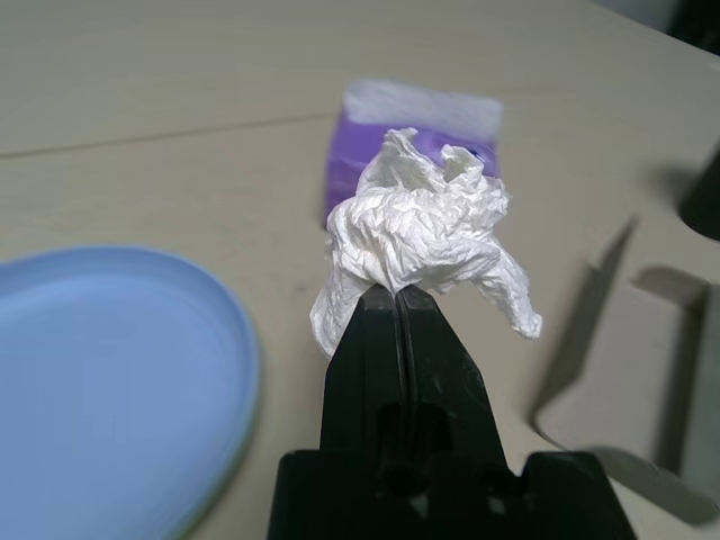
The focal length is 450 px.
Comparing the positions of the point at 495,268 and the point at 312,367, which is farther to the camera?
the point at 312,367

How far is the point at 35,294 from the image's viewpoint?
0.853 ft

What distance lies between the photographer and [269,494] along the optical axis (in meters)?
0.21

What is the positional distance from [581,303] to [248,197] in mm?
265

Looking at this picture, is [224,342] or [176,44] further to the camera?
[176,44]

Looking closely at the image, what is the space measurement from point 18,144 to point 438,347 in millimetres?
468

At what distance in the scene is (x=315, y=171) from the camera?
0.39m

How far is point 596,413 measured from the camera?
23.9 centimetres

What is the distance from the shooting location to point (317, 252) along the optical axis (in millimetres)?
322

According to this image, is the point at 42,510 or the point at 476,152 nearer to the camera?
the point at 42,510

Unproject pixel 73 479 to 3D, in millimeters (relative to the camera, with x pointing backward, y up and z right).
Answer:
(-194, -92, -127)

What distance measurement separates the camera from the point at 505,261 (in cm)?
12.6

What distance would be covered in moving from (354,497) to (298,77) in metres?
0.55

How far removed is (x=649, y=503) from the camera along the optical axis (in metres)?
0.21

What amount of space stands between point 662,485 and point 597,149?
1.150ft

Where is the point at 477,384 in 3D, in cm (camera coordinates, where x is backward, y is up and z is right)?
(-8.5, -2.2, 2.3)

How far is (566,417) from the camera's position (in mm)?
238

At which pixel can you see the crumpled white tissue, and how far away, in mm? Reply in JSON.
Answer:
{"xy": [420, 228], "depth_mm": 122}
